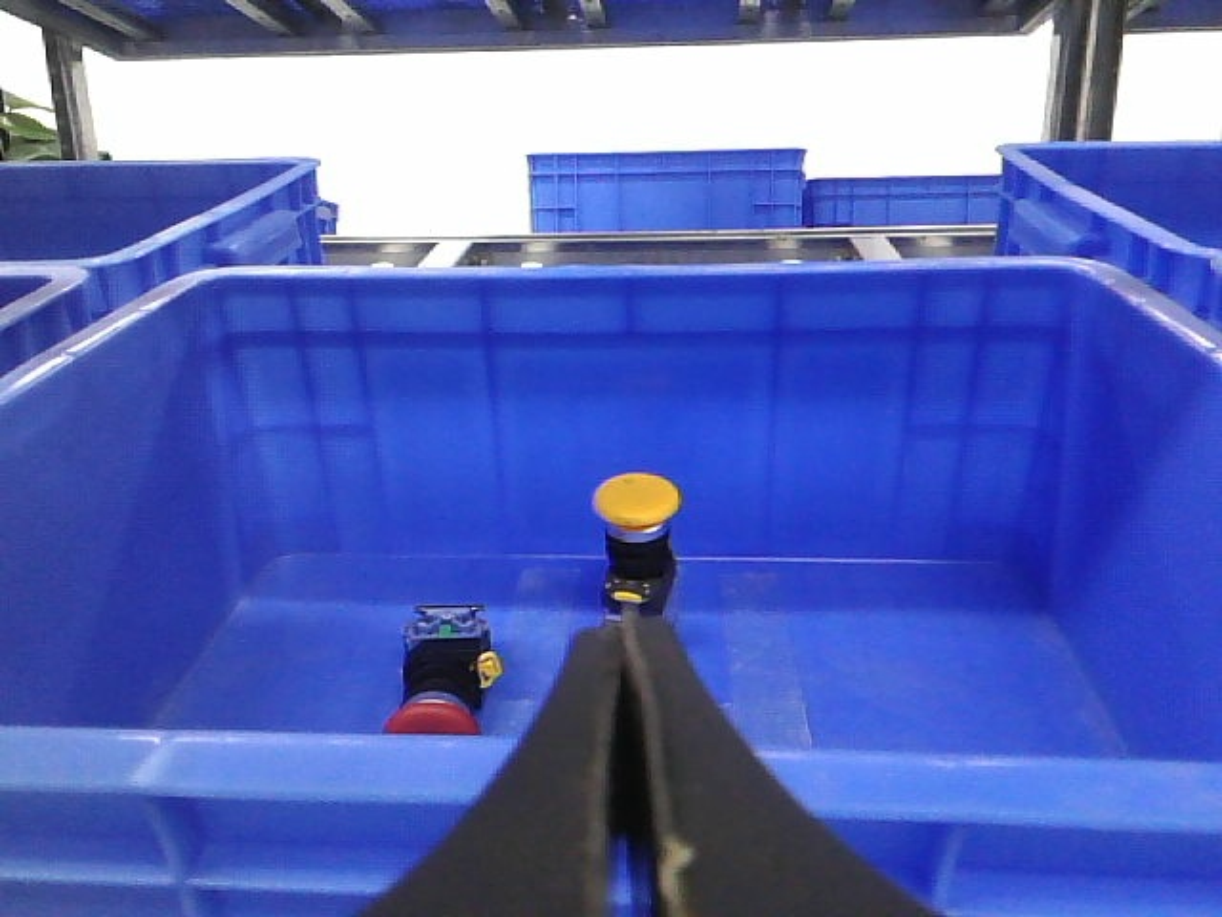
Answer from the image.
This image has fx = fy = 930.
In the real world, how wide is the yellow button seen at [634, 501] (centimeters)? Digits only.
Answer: 3.7
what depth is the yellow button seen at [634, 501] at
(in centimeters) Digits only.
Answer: 40.0
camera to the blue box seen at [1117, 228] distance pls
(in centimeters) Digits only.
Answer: 48.6
